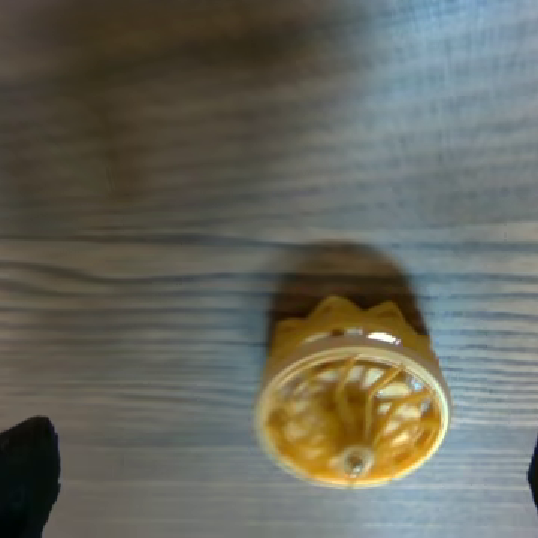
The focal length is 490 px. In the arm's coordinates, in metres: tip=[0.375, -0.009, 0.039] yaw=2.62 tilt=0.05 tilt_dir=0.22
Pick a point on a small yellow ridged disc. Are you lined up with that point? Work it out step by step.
Small yellow ridged disc: pixel (353, 405)
Going straight down, the gripper lands at: (298, 357)
Error right in the picture ≈ 0.013 m
Error up in the picture ≈ -0.013 m
Picture right, in the arm's axes = (cos(yaw), sin(yaw)) = (cos(2.62), sin(2.62)) = (-0.867, 0.498)
Picture up, in the arm's axes = (-sin(yaw), cos(yaw)) = (-0.498, -0.867)
Move = error right × picture right + error up × picture up = 0.013 × (-0.867, 0.498) + (-0.013) × (-0.498, -0.867) = (-0.005, 0.018) m
Target = tip + move = (0.375, -0.009) + (-0.005, 0.018) = (0.370, 0.009) m
Distance to move = √((-0.005)² + 0.018²) = 0.019 m
Lined up (within 0.02 m)? 0.019 < 0.02, so yes
